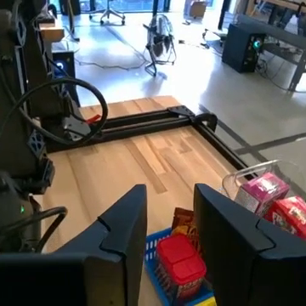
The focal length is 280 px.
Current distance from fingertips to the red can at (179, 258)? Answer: 27.6 centimeters
